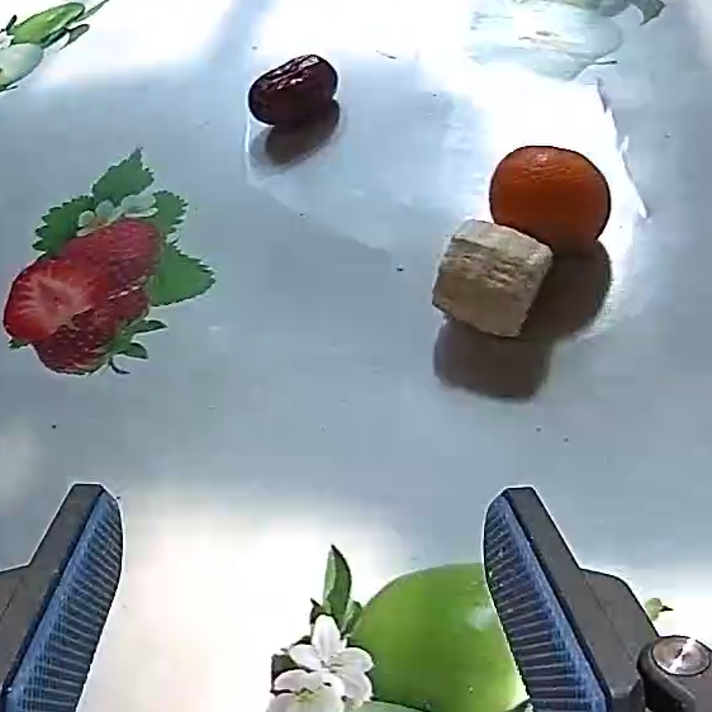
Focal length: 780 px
Query: teleop here, will the beige chunk located at column 489, row 276 fit between the pads at 1 centimetre open?
Result: No.
Query: How wide is the orange located at column 546, row 191, so I know how far to open the claw? Reply in plain English.
Result: Looks like 3.1 centimetres.
Query: How far off is the dark date located at column 299, row 88 from whoever took this picture? Reply in plain English.
Result: The depth is 25.2 centimetres.
